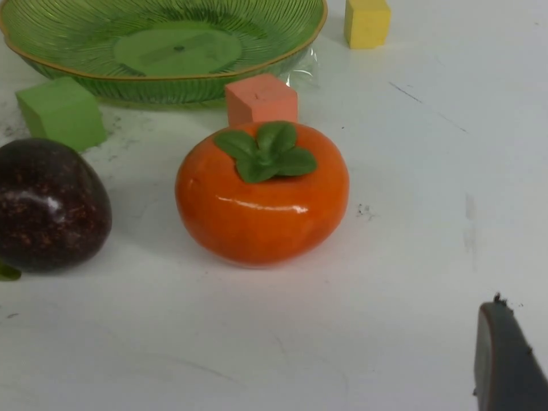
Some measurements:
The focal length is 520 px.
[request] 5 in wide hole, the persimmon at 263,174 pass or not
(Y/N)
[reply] Y.
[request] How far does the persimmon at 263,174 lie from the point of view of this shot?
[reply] 0.247 m.
